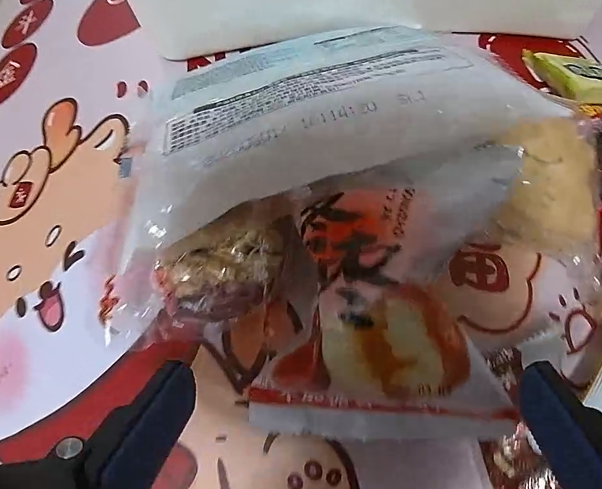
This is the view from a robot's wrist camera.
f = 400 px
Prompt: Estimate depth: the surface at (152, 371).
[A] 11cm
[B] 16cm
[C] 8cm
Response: B

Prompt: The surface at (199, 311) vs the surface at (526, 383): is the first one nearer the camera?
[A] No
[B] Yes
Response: A

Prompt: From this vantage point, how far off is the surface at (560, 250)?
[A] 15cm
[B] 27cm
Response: A

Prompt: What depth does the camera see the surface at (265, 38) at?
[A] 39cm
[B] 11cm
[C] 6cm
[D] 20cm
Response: D

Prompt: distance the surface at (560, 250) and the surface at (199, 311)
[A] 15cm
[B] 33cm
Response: A

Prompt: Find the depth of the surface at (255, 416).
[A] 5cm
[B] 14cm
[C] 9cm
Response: B

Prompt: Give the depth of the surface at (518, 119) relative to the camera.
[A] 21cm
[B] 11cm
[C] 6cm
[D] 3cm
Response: B

